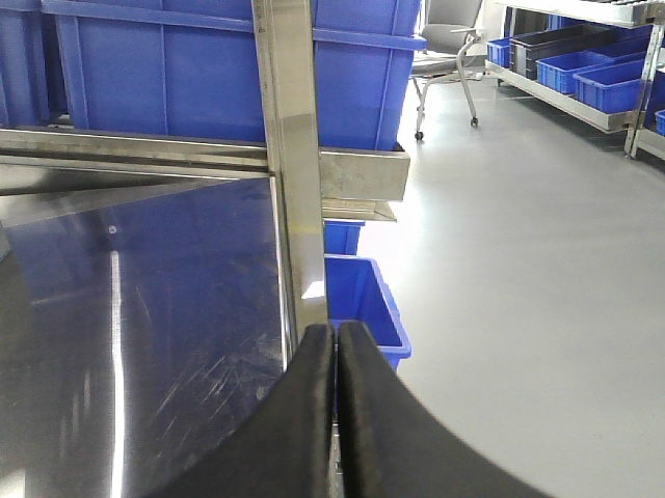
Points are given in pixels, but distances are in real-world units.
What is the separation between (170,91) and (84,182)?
161mm

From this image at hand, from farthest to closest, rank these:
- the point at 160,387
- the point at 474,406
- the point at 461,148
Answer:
the point at 461,148 → the point at 474,406 → the point at 160,387

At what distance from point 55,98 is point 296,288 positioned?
42.1 cm

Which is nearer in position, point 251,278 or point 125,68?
point 251,278

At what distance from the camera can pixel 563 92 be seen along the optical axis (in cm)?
325.7

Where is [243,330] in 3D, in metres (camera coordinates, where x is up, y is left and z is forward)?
(-0.070, 0.064, 0.370)

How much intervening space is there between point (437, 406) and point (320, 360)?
4.299 ft

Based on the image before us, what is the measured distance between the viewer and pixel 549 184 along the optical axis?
2560 mm

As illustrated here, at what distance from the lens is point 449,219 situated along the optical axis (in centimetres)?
225.0

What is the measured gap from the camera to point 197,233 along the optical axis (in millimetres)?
510

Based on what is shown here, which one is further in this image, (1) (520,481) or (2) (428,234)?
(2) (428,234)

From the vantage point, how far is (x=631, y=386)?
1353mm

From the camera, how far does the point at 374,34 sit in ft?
2.207

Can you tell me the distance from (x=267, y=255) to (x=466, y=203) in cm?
203.7

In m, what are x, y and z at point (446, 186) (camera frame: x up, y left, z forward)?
(0.233, -0.568, 2.578)

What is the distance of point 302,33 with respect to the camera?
57.2cm

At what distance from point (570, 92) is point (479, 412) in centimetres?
260.0

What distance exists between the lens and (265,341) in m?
0.358

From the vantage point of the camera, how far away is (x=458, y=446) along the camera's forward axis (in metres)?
0.070

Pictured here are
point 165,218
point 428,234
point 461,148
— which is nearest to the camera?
point 165,218

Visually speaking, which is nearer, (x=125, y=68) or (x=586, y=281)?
(x=125, y=68)

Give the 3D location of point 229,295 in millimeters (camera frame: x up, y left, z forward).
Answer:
(-50, 82, 411)

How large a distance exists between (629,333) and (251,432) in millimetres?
1737
